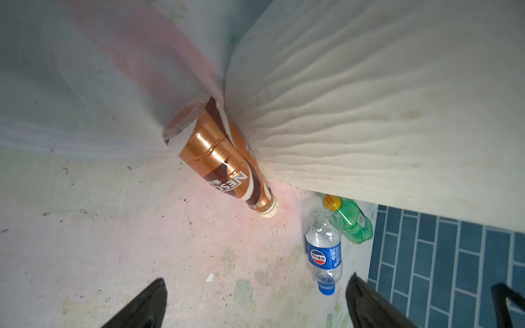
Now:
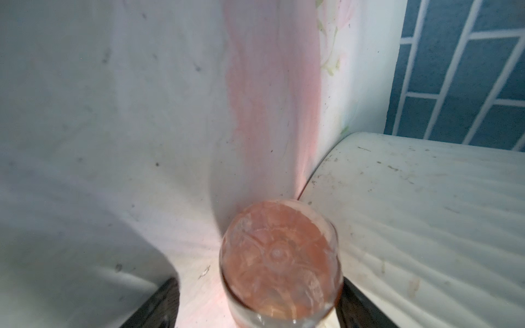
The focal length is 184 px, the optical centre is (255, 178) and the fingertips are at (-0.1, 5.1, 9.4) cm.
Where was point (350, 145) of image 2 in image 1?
[242, 43]
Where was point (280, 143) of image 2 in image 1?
[174, 77]
